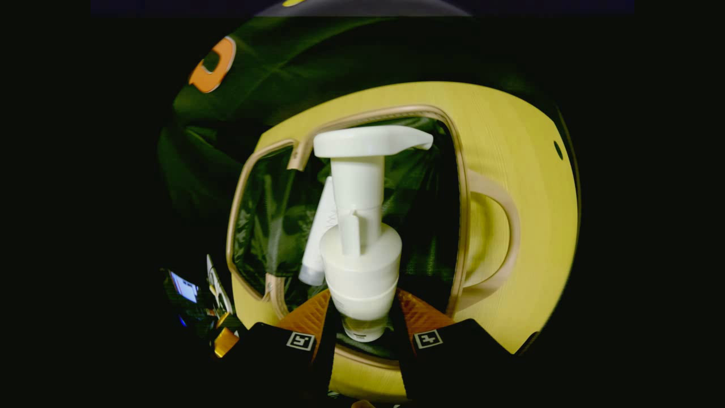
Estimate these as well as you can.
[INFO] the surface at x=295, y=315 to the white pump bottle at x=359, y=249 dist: 3 inches
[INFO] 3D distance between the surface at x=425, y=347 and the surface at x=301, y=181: 11 inches
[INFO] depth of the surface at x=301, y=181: 10 inches
